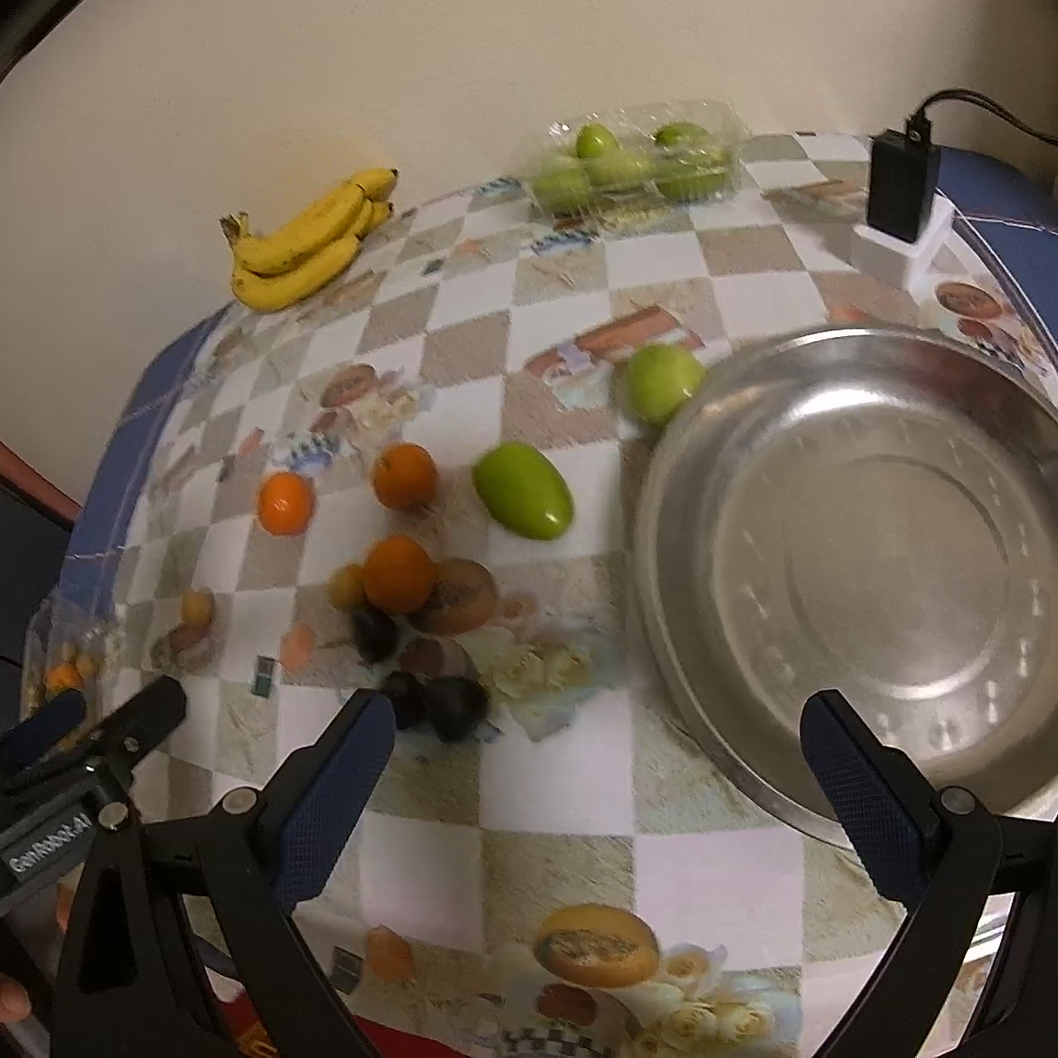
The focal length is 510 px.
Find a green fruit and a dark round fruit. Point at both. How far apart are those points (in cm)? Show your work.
Green fruit: pixel (524, 493), depth ≈ 21.3 cm
Dark round fruit: pixel (456, 701), depth ≈ 19.6 cm
Gap in the image plane ≈ 9.0 cm
Depth gap = 21.3 − 19.6 = 1.7 cm
Total distance = √(gap in the image plane² + depth gap²) = √(9.0² + 1.7²) = 9.2 cm
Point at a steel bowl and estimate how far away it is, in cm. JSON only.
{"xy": [865, 511], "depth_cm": 20.5}
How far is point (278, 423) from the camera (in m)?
0.335
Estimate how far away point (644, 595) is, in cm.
18.2
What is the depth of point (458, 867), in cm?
18.5
